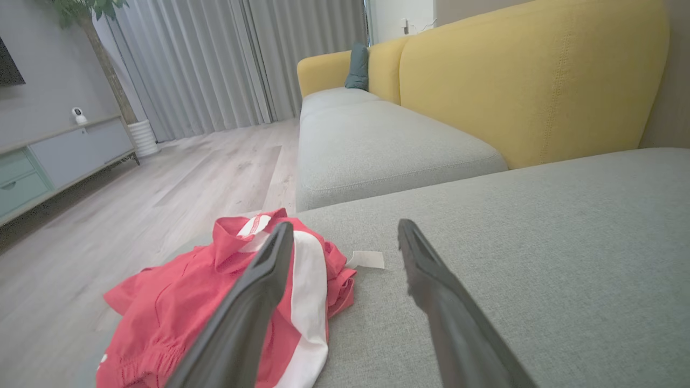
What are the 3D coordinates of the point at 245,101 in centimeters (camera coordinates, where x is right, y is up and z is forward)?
(-132.4, 138.9, 345.6)

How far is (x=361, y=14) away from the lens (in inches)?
126.65

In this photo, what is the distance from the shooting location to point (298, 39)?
325.5cm

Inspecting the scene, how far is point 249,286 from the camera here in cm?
7.2

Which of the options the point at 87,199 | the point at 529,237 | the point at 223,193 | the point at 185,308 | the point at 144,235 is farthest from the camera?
the point at 87,199

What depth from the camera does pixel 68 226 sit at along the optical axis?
153.6cm

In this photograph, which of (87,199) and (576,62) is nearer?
(576,62)

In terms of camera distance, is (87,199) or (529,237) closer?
(529,237)

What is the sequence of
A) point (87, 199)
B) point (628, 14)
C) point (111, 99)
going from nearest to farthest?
point (628, 14)
point (87, 199)
point (111, 99)

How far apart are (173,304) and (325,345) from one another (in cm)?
12.7

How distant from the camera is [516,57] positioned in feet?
2.051

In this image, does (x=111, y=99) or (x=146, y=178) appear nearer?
(x=146, y=178)

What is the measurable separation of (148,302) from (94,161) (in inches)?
105.23

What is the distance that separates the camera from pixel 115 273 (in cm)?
105.2

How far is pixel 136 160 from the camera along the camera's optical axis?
2614mm

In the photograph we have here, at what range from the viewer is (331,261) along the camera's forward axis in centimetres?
27.3

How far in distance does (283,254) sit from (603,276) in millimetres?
319

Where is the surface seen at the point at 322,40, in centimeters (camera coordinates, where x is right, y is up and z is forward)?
(-28.7, 209.7, 329.8)

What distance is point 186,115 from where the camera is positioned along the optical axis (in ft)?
11.364

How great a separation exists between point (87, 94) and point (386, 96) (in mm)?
2918

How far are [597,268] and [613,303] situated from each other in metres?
0.044

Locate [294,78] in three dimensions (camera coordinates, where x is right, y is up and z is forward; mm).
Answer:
(-667, 1676, 3448)

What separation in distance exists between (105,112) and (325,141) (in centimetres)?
310.8
